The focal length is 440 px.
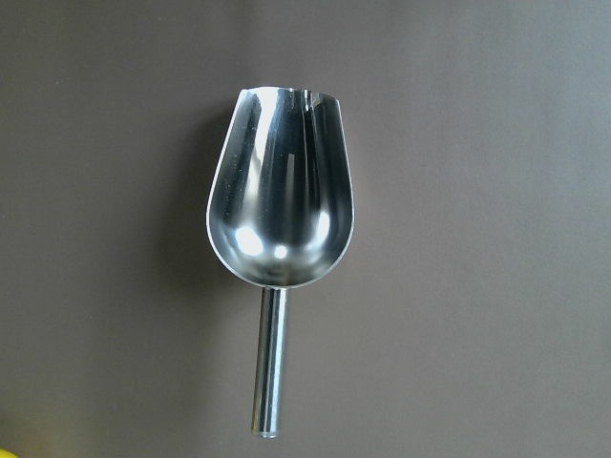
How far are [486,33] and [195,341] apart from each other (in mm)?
317

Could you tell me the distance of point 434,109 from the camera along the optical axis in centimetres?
32.9

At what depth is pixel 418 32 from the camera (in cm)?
32.7

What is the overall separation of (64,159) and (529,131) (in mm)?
347

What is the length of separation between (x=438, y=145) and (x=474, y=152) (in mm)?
28

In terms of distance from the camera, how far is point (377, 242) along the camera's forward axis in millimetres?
333

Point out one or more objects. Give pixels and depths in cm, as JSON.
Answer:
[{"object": "silver scoop", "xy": [277, 218], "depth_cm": 28.8}]

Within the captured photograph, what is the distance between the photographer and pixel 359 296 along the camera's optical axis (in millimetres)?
334

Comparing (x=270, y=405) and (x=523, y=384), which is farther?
(x=523, y=384)

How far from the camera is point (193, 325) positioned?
332 millimetres

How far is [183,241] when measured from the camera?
12.99 inches

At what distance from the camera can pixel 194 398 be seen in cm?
33.4

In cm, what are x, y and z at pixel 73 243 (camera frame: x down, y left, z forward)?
(1.2, 17.4, 32.8)

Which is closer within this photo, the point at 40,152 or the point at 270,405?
the point at 270,405

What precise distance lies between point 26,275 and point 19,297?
0.017m

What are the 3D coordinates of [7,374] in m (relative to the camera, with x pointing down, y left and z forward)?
(0.111, 0.225, 0.331)

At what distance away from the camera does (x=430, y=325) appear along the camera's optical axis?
1.102ft
